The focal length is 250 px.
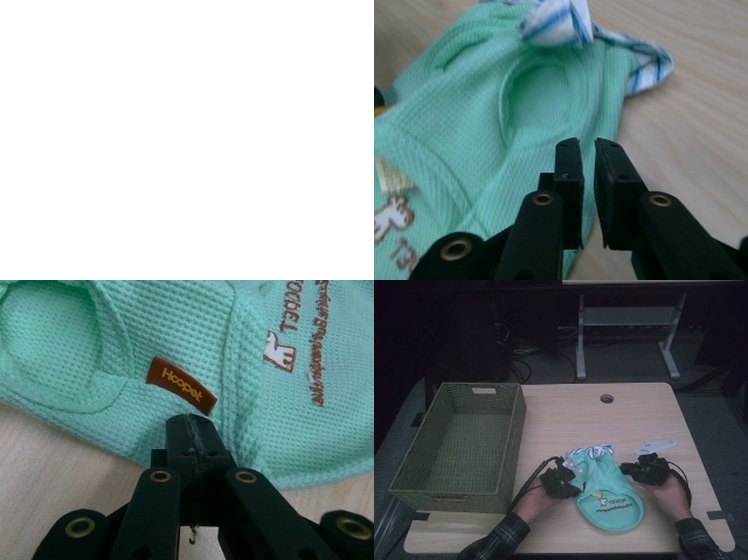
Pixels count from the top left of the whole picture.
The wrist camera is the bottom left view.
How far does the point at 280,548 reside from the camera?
0.158ft

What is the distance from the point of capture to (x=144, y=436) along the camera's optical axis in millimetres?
92

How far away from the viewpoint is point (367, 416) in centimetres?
14.1

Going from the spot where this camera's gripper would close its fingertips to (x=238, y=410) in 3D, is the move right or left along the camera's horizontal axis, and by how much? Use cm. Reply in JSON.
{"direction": "right", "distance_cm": 2.1}

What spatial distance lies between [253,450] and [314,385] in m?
0.059

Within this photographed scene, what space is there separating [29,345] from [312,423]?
14.0cm

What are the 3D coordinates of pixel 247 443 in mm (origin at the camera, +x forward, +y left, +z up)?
(108, -25, -10)

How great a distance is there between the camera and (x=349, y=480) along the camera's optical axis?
0.427ft

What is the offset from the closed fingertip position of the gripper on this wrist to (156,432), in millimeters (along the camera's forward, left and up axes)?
(-21, 11, 3)

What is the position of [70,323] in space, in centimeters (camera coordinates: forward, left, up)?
(11.6, 5.6, 4.6)

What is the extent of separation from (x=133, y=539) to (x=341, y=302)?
7.01 inches

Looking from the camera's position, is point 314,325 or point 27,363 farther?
point 314,325

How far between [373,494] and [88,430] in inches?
5.43

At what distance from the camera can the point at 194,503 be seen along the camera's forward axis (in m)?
0.076

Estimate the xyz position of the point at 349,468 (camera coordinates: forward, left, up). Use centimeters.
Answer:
(13.0, -7.9, -2.4)

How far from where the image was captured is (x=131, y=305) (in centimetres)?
10.3

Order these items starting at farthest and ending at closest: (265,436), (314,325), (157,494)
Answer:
(314,325) → (265,436) → (157,494)

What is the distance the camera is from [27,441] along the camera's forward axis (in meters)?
0.099

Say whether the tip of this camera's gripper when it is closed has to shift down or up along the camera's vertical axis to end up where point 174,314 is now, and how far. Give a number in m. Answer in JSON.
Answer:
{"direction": "up", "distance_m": 0.053}

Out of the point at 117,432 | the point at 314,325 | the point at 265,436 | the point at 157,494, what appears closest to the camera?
the point at 157,494

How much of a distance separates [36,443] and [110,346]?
0.050m

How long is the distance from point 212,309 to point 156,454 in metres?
0.069

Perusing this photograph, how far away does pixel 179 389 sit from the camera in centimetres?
9.8

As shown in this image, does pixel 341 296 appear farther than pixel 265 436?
Yes

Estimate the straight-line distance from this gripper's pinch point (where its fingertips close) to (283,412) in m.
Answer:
0.051

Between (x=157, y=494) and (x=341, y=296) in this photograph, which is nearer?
(x=157, y=494)

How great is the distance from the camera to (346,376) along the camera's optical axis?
0.146 m
